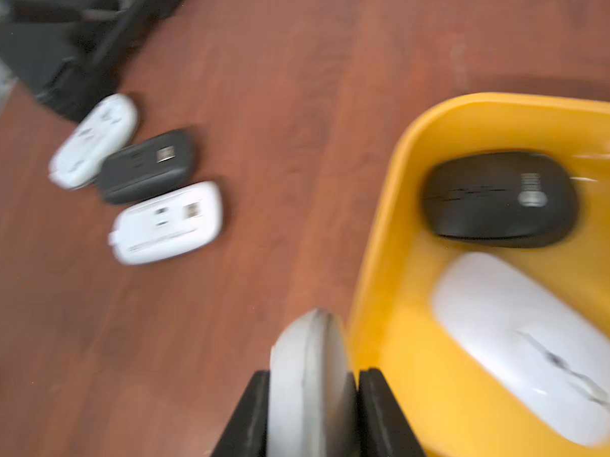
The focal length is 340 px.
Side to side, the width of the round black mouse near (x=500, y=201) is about 58 millimeters.
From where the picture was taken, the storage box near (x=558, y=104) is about 192 millimeters away.
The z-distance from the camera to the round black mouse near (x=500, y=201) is 217 millimeters.
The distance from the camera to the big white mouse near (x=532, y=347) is 197 millimeters.
